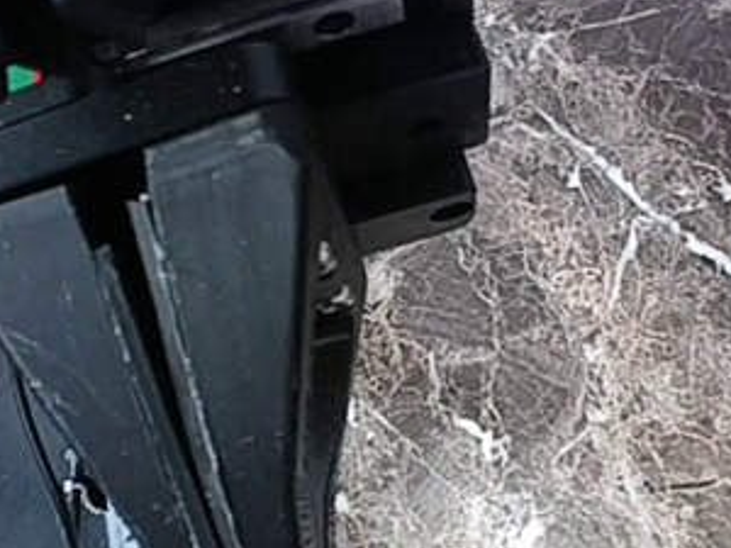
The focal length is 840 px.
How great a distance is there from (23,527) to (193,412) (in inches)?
17.66

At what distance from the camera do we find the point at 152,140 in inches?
3.82

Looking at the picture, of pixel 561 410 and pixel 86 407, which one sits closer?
pixel 86 407

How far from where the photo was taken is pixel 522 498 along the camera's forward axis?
30.3cm

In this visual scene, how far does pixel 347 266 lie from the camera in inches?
5.37

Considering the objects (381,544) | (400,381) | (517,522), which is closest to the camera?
(517,522)

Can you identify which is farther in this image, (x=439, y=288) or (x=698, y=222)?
(x=439, y=288)

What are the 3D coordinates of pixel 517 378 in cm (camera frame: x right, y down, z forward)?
(6.1, 4.2, 32.8)

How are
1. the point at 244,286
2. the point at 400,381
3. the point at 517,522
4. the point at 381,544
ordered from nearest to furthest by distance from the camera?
the point at 244,286, the point at 517,522, the point at 381,544, the point at 400,381

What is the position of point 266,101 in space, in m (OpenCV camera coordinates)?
(-0.012, -0.021, 0.097)

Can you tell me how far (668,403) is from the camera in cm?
28.4

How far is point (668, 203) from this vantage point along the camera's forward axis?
320 mm

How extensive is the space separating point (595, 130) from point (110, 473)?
11.97 inches

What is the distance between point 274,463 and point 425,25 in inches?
2.51

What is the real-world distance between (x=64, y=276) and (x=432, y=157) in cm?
6.8

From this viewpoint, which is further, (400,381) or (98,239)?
(400,381)

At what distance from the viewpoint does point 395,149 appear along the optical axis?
135 millimetres

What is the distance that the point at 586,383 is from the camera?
0.31 m

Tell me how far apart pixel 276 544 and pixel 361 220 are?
0.207 feet

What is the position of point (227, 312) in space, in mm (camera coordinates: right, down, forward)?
(-16, 5, 96)

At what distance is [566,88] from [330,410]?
28.5 cm

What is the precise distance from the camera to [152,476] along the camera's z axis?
9.7cm

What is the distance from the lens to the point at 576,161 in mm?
357
